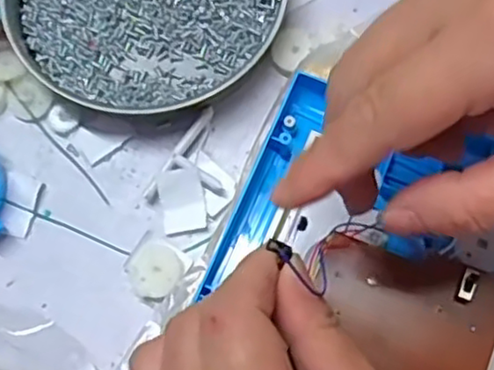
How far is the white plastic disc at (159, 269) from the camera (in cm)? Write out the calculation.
Endpoints: (172, 246), (136, 294)
Actual size ≈ 2.7 cm
Apparent size = √((172 − 136)² + (294 − 246)²) = 60 px
Focal length ≈ 670 px
Depth = focal length × actual size / apparent size = 670 × 2.7 / 60 = 30.2 cm
